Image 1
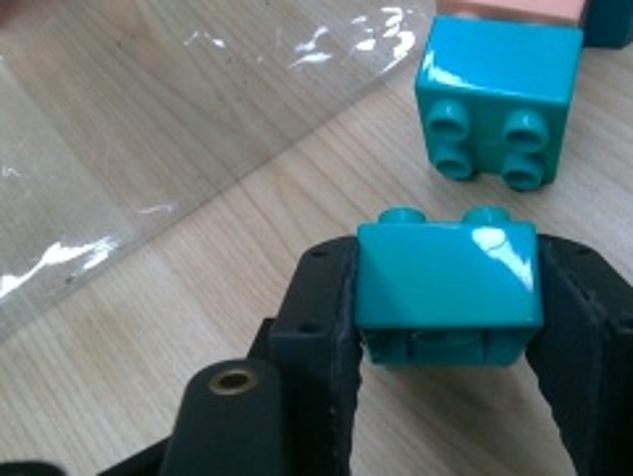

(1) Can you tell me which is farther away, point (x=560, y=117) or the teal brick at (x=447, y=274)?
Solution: Point (x=560, y=117)
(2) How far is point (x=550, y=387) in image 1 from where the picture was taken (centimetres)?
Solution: 8 centimeters
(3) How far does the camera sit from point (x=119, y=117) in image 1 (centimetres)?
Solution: 18 centimeters
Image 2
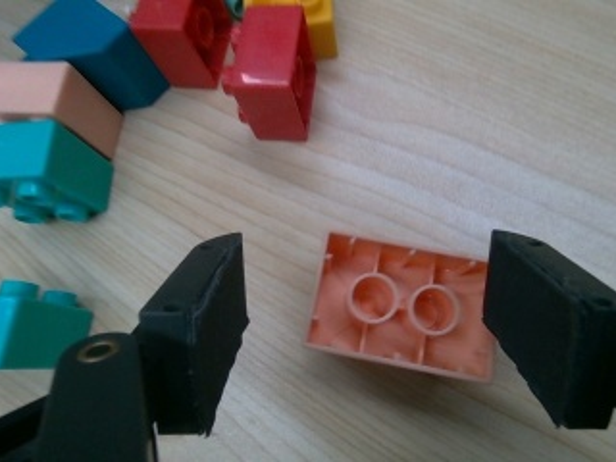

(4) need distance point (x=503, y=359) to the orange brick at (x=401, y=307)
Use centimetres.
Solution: 4 centimeters
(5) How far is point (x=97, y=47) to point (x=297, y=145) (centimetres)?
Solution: 7 centimeters
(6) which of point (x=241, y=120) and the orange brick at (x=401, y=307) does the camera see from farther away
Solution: Point (x=241, y=120)
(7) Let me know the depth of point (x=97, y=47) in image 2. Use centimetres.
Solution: 14 centimeters
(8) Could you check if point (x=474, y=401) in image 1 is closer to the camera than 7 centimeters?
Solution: No
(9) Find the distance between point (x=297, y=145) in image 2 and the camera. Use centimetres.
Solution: 15 centimeters
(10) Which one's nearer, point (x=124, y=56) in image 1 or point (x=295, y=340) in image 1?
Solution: Point (x=295, y=340) in image 1
